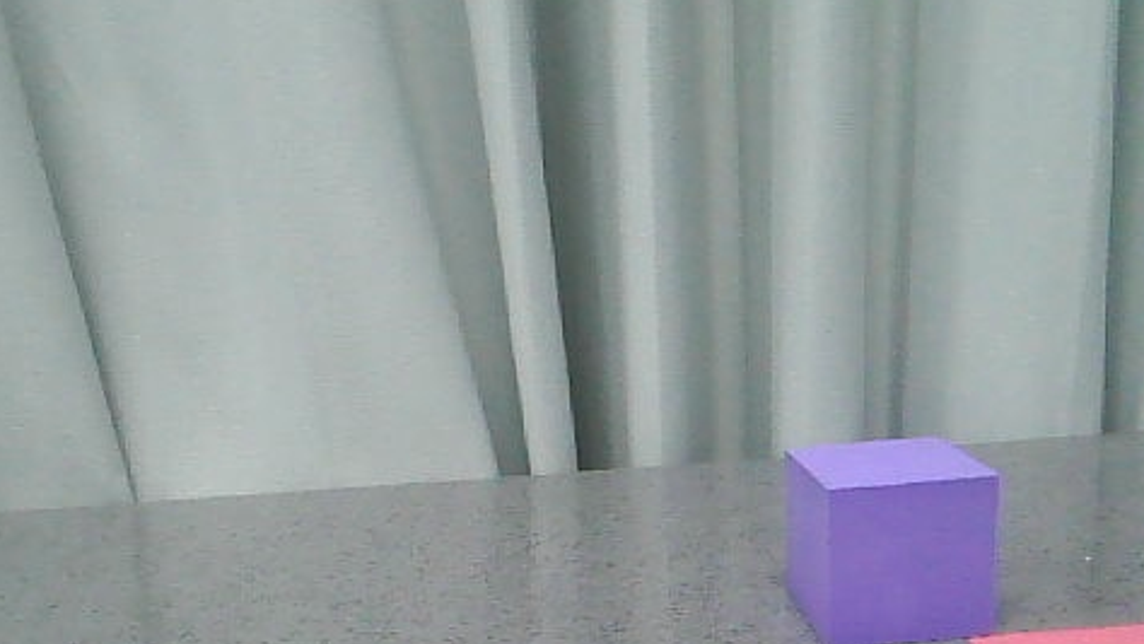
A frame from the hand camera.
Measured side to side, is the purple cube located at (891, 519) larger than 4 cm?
Yes

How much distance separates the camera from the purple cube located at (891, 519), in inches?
16.0 in

